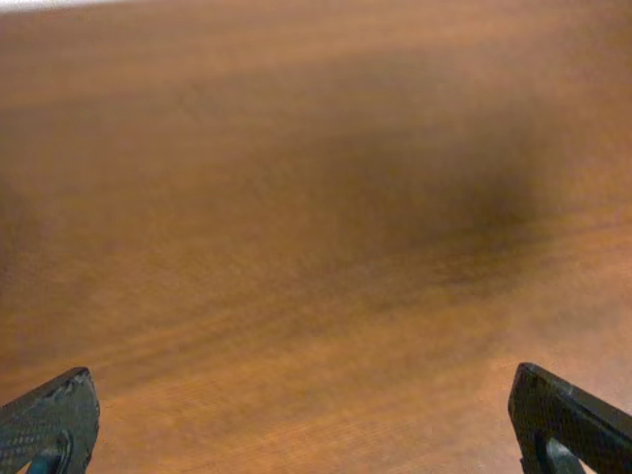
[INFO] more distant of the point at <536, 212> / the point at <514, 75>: point at <514, 75>
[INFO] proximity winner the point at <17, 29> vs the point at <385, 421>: point at <385, 421>
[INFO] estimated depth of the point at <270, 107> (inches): 16
